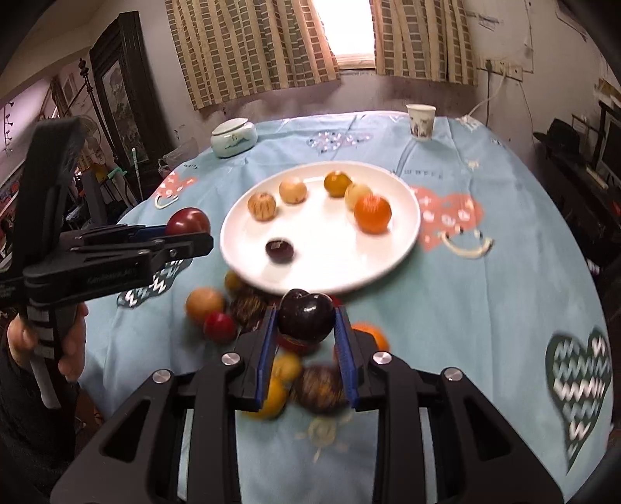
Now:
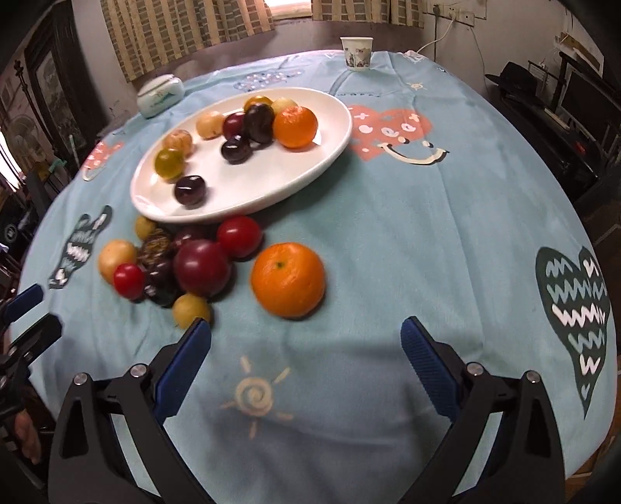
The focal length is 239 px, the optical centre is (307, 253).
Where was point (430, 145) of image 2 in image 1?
[480, 236]
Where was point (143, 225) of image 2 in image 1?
[233, 279]
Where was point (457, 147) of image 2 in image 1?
[502, 237]
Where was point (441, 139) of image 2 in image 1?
[490, 228]
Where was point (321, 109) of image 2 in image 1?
[393, 194]
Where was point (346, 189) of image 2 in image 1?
[410, 277]
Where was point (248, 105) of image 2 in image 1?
[328, 180]
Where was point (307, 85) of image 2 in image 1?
[377, 157]
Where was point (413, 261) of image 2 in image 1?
[453, 344]
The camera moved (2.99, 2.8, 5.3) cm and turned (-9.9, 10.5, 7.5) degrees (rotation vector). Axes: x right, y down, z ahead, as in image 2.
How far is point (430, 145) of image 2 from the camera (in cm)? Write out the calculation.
Same point in image 1: (480, 236)
Lens distortion: too large to triangulate
Estimated depth ≈ 22.4 cm
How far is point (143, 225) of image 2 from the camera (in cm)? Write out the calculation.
Same point in image 1: (233, 279)
Lens distortion: too large to triangulate
Estimated depth ≈ 18.5 cm
